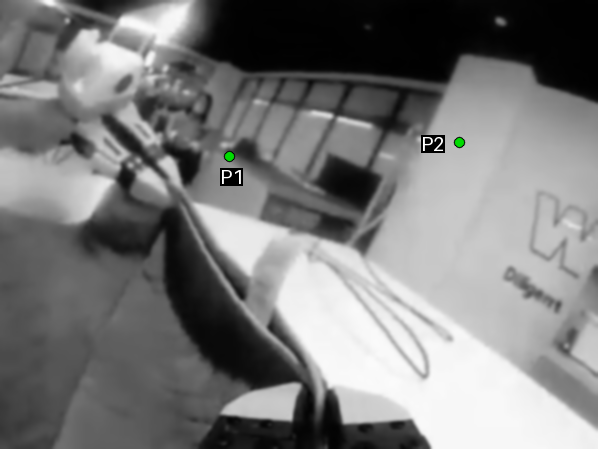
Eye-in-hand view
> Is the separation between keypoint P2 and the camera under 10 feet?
Yes.
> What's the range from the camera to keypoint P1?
Roughly 8.6 feet.
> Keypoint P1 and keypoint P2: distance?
Roughly 6.4 feet.
